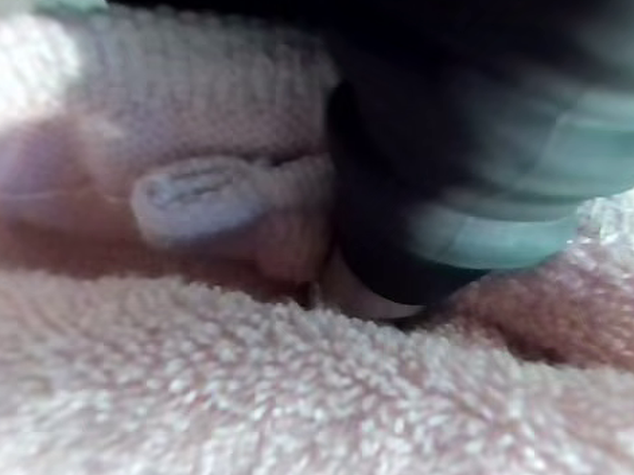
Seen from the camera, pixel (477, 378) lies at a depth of fifty-eight millimetres.
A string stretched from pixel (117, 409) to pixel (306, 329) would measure twenty-nine millimetres.
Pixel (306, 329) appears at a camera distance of sixty-four millimetres.
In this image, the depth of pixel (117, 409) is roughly sixty-three millimetres.
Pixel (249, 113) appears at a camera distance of seventy-three millimetres.
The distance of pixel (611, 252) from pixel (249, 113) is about sixty-four millimetres.
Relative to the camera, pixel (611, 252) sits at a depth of fifty-eight millimetres.
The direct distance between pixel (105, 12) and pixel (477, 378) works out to eighty-six millimetres.
